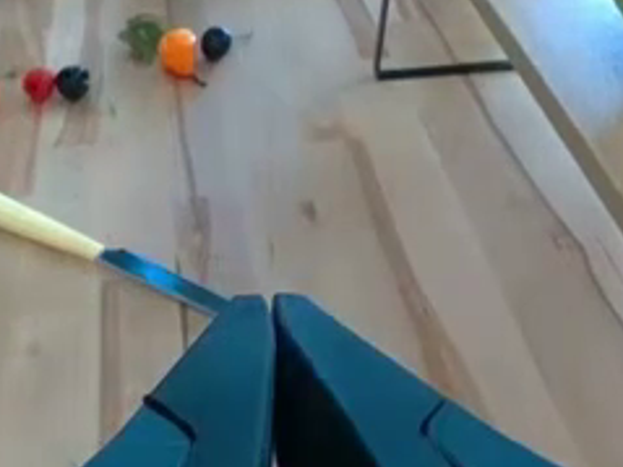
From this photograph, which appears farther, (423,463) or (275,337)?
(275,337)

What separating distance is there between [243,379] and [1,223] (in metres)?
0.449

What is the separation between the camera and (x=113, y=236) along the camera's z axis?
1.623 ft

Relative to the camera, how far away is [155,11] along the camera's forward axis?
693mm

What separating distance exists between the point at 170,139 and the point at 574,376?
290 mm

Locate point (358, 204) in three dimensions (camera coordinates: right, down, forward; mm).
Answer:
(27, -18, 525)

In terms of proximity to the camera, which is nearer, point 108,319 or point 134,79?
point 108,319

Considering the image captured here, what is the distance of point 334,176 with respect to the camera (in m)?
0.546

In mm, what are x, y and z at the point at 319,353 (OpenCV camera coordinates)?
(0, 12, 88)

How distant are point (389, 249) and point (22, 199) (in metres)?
0.228

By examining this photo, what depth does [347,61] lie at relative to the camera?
0.647m

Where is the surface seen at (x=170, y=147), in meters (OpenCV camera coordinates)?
(-0.095, -0.058, 0.559)

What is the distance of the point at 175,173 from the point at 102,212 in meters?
0.057

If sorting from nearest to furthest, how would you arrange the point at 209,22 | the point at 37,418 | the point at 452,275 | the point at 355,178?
the point at 37,418 < the point at 452,275 < the point at 355,178 < the point at 209,22

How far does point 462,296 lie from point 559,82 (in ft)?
0.477

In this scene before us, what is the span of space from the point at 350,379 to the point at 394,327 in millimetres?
378

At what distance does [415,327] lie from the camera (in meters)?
0.458

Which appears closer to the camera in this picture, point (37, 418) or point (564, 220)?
point (37, 418)

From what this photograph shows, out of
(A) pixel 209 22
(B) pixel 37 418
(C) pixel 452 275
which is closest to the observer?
(B) pixel 37 418

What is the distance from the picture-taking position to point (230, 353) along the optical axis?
8.6 cm

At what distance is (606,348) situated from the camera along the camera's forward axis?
1.486 feet

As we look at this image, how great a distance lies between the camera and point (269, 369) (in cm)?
8.4

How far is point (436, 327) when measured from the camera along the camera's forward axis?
45.8 centimetres
